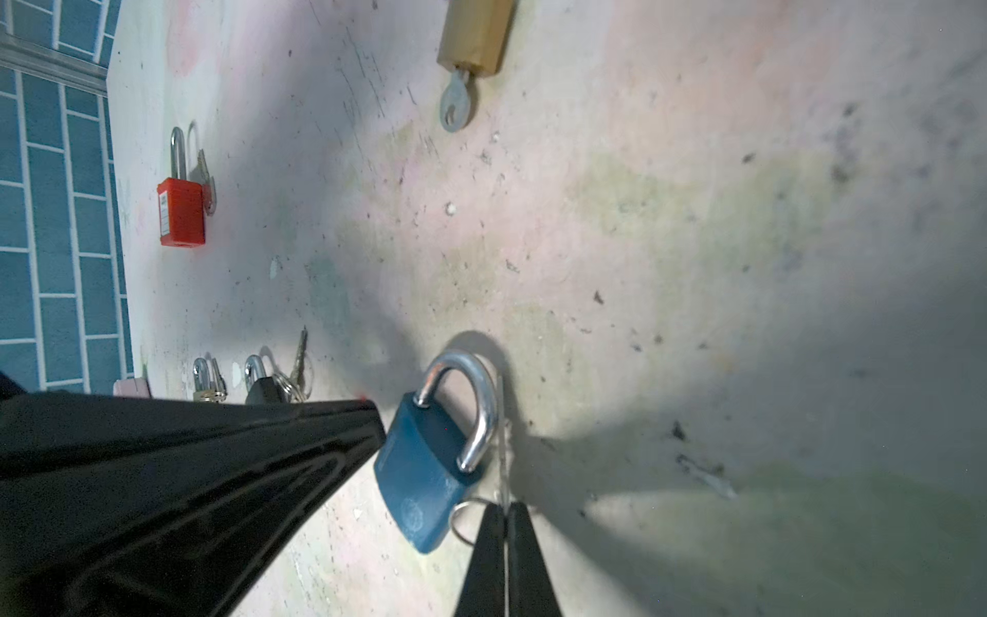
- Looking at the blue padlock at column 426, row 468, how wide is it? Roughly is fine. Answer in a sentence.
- The physical width of the blue padlock at column 426, row 468 comes out to 34 millimeters.
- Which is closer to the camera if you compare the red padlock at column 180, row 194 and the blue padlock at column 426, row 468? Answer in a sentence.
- Comparing how far the red padlock at column 180, row 194 and the blue padlock at column 426, row 468 are from the camera, the nearer is the blue padlock.
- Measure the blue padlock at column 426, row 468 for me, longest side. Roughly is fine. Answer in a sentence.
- Measured along its longest side, the blue padlock at column 426, row 468 is about 59 millimeters.
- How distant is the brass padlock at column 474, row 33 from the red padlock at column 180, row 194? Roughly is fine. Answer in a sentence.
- A straight line from the red padlock at column 180, row 194 to the brass padlock at column 474, row 33 would be 297 millimeters long.
